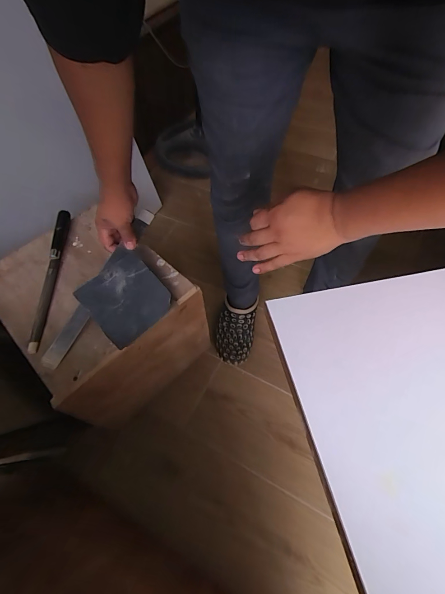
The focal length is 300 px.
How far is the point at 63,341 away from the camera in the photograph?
51.5 centimetres

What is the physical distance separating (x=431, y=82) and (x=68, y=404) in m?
0.720

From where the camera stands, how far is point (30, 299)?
575mm

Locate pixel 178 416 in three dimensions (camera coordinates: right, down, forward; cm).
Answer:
(-11.3, 30.4, 75.9)

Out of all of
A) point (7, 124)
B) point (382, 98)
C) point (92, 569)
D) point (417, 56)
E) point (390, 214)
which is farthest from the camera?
point (7, 124)

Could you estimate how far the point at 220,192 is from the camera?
574 mm

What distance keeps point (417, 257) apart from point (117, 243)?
0.897 metres

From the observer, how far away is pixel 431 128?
0.426m

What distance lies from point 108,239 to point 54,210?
63.7cm

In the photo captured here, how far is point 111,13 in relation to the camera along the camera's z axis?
0.290 m

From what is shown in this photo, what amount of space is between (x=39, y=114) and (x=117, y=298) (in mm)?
891

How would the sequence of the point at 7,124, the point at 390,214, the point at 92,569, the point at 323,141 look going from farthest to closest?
the point at 323,141 > the point at 7,124 > the point at 92,569 > the point at 390,214

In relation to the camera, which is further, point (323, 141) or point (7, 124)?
point (323, 141)

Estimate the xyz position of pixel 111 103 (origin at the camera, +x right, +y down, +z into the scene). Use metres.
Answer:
(-0.150, -0.260, 0.402)

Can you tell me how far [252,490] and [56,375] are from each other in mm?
545

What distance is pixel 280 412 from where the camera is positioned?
2.438ft

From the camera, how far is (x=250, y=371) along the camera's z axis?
792 millimetres

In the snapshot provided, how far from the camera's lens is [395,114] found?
418mm

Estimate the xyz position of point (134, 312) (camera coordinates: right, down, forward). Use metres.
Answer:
(-0.162, 0.029, 0.546)

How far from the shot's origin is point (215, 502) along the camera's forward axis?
712 millimetres

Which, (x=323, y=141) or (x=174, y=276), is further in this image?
(x=323, y=141)

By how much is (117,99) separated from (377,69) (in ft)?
1.140
